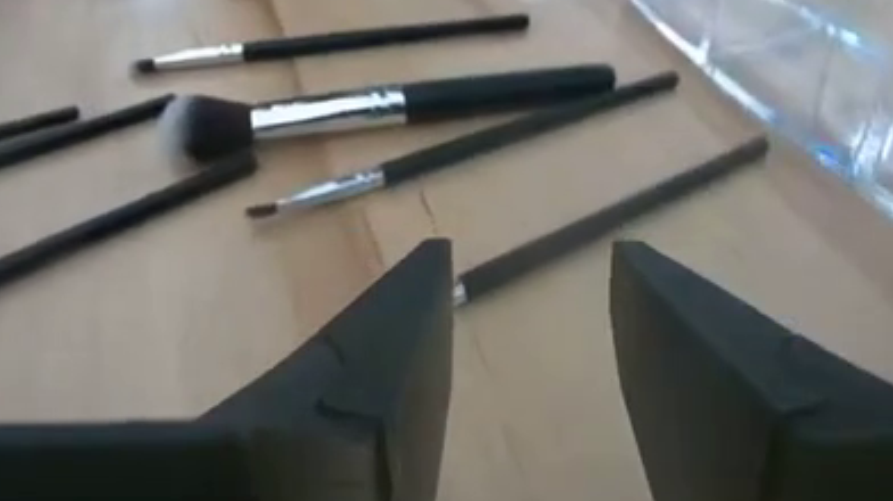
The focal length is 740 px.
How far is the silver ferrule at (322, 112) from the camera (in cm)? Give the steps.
True span: about 4.5 cm
Opposite edges: (251, 121), (403, 104)
Apparent span = sqrt((403 - 251)^2 + (121 - 104)^2) = 153 px
Depth = focal length * true span / apparent span = 740 * 4.5 / 153 = 21.8 cm
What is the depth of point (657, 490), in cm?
8.8
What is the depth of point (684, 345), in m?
0.08
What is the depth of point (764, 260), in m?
0.18
